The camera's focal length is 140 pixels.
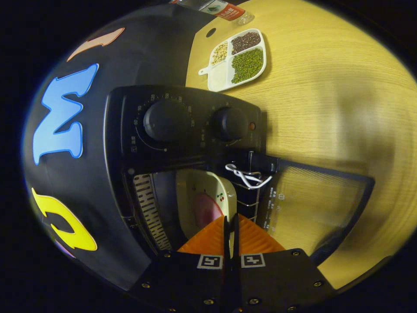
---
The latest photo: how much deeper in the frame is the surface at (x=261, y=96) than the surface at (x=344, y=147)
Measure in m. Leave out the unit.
0.09
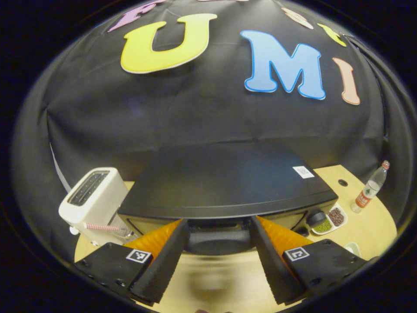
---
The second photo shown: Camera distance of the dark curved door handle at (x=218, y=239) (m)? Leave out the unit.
0.13
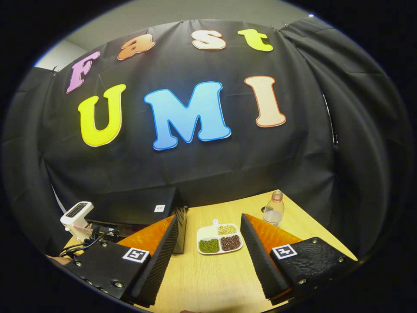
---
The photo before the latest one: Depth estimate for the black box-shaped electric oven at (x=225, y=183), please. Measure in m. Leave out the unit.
0.21
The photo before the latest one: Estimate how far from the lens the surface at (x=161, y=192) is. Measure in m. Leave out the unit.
0.20
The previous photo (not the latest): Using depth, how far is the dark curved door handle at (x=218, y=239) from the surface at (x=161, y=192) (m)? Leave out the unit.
0.12
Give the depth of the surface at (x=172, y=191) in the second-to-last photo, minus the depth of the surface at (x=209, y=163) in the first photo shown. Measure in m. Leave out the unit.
0.06
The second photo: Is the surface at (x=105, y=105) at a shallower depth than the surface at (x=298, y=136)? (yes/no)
yes
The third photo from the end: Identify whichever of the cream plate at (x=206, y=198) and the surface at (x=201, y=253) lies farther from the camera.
cream plate at (x=206, y=198)
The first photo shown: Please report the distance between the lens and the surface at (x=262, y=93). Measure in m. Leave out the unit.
0.18
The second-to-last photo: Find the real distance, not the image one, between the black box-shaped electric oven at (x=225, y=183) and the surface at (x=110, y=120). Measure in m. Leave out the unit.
0.46
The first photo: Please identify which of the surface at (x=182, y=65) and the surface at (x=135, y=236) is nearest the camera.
surface at (x=135, y=236)
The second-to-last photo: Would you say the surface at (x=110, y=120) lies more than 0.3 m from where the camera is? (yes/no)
yes
